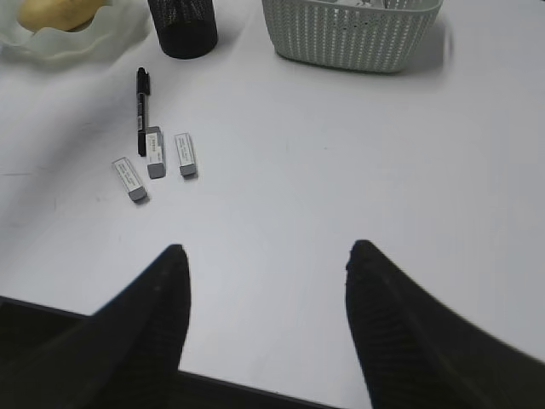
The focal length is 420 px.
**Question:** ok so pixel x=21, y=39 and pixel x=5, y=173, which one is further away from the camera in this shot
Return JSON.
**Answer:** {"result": "pixel x=21, y=39"}

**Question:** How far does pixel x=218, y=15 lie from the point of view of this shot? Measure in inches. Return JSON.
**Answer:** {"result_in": 22.8}

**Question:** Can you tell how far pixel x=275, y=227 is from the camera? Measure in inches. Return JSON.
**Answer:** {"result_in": 15.1}

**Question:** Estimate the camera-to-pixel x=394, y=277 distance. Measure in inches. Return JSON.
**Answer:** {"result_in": 3.8}

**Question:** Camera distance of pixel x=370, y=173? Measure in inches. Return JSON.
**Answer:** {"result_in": 16.4}

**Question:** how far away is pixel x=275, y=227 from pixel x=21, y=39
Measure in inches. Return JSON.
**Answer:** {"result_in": 16.5}

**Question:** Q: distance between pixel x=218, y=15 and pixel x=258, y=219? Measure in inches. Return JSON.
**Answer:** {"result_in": 13.1}

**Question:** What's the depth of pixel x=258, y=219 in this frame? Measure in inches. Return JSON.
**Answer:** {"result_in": 15.3}

